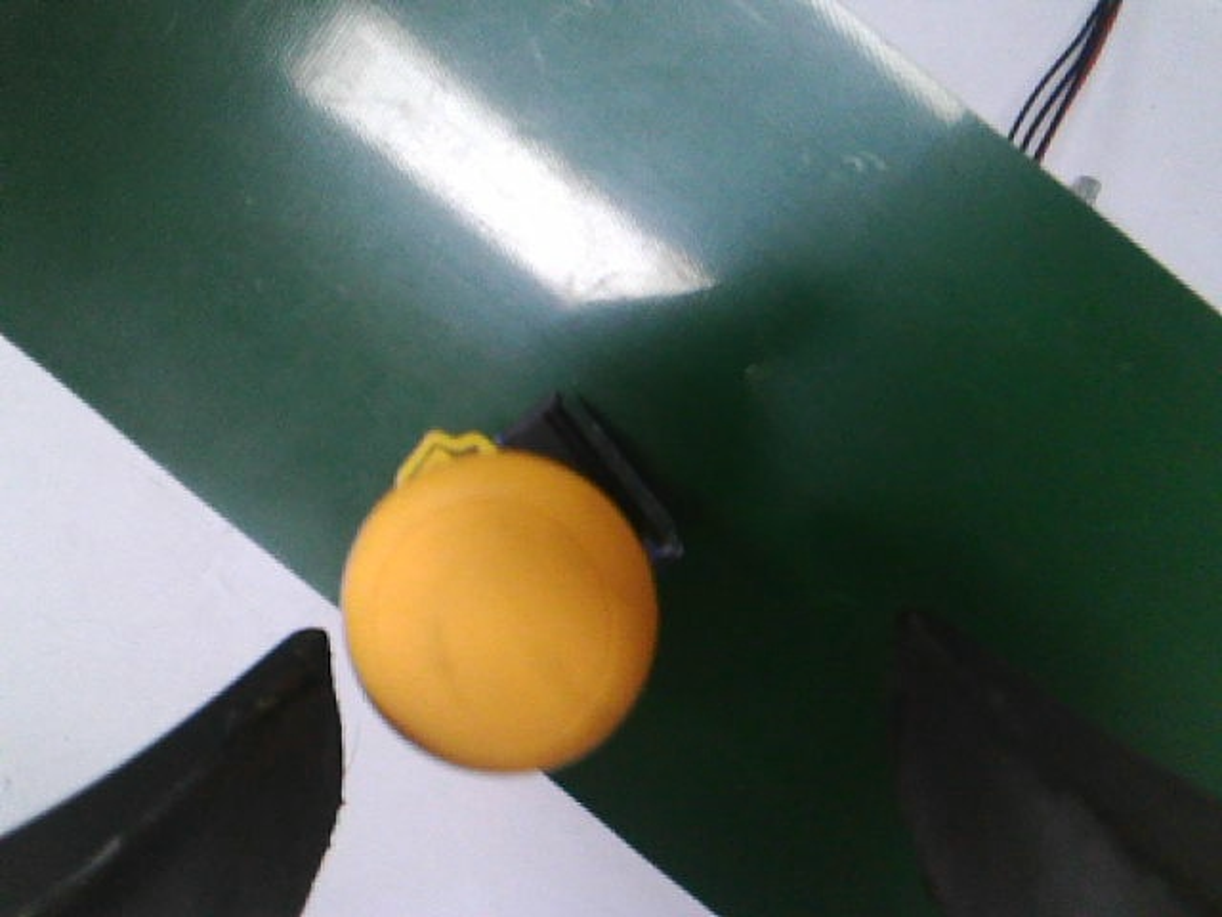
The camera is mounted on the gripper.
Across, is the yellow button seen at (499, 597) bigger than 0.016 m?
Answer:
Yep.
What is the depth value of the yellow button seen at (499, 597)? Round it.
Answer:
Around 0.11 m.
